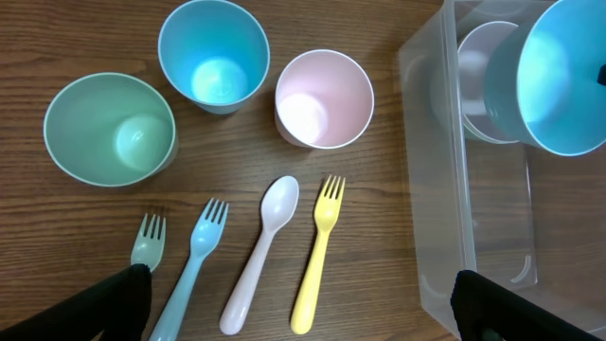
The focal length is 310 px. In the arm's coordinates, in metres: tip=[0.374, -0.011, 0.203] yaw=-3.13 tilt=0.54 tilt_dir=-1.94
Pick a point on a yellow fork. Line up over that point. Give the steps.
Yellow fork: at (331, 194)
Going straight down, the gripper lands at: (255, 213)
Error right in the picture ≈ 0.077 m
Error up in the picture ≈ 0.018 m
Picture right, in the arm's axes = (cos(yaw), sin(yaw)) = (cos(-3.13), sin(-3.13)) = (-1.000, -0.012)
Picture up, in the arm's axes = (-sin(yaw), cos(yaw)) = (0.012, -1.000)
Move = error right × picture right + error up × picture up = 0.077 × (-1.000, -0.012) + 0.018 × (0.012, -1.000) = (-0.077, -0.019) m
Target = tip + move = (0.374, -0.011) + (-0.077, -0.019) = (0.297, -0.030) m
Distance to move = √((-0.077)² + (-0.019)²) = 0.079 m
Lined up before the move (within 0.02 m)? 0.079 ≥ 0.02, so no
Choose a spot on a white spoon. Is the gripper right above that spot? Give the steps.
White spoon: at (280, 199)
Going straight down, the gripper lands at: (255, 213)
Error right in the picture ≈ 0.023 m
Error up in the picture ≈ 0.014 m
Picture right, in the arm's axes = (cos(yaw), sin(yaw)) = (cos(-3.13), sin(-3.13)) = (-1.000, -0.012)
Picture up, in the arm's axes = (-sin(yaw), cos(yaw)) = (0.012, -1.000)
Move = error right × picture right + error up × picture up = 0.023 × (-1.000, -0.012) + 0.014 × (0.012, -1.000) = (-0.023, -0.014) m
Target = tip + move = (0.374, -0.011) + (-0.023, -0.014) = (0.351, -0.025) m
Distance to move = √((-0.023)² + (-0.014)²) = 0.027 m
Lined up (within 0.02 m)? 0.027 ≥ 0.02, so no
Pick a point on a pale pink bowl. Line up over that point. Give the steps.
Pale pink bowl: at (325, 96)
Going straight down, the gripper lands at: (255, 213)
Error right in the picture ≈ 0.062 m
Error up in the picture ≈ 0.114 m
Picture right, in the arm's axes = (cos(yaw), sin(yaw)) = (cos(-3.13), sin(-3.13)) = (-1.000, -0.012)
Picture up, in the arm's axes = (-sin(yaw), cos(yaw)) = (0.012, -1.000)
Move = error right × picture right + error up × picture up = 0.062 × (-1.000, -0.012) + 0.114 × (0.012, -1.000) = (-0.061, -0.115) m
Target = tip + move = (0.374, -0.011) + (-0.061, -0.115) = (0.313, -0.126) m
Distance to move = √((-0.061)² + (-0.115)²) = 0.130 m
Lined up before the move (within 0.02 m)? 0.130 ≥ 0.02, so no
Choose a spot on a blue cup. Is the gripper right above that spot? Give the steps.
Blue cup: at (213, 44)
Going straight down, the gripper lands at: (255, 213)
Error right in the picture ≈ -0.042 m
Error up in the picture ≈ 0.150 m
Picture right, in the arm's axes = (cos(yaw), sin(yaw)) = (cos(-3.13), sin(-3.13)) = (-1.000, -0.012)
Picture up, in the arm's axes = (-sin(yaw), cos(yaw)) = (0.012, -1.000)
Move = error right × picture right + error up × picture up = -0.042 × (-1.000, -0.012) + 0.150 × (0.012, -1.000) = (0.044, -0.149) m
Target = tip + move = (0.374, -0.011) + (0.044, -0.149) = (0.418, -0.160) m
Distance to move = √(0.044² + (-0.149)²) = 0.155 m
Lined up (within 0.02 m)? 0.155 ≥ 0.02, so no
